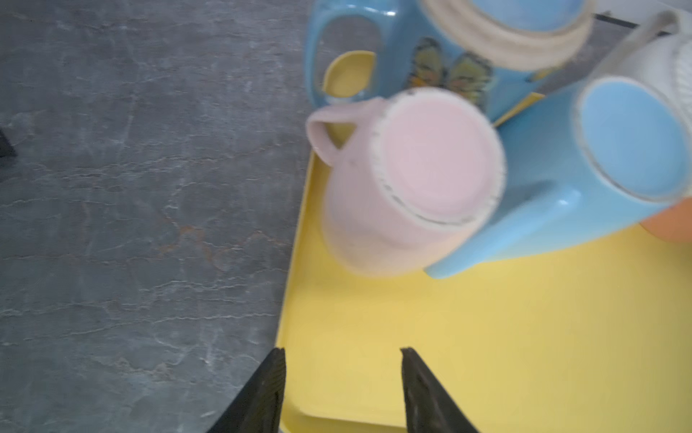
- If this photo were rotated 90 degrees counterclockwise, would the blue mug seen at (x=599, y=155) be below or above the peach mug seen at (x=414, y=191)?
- above
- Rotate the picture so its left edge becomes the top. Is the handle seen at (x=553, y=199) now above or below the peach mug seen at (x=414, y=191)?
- below
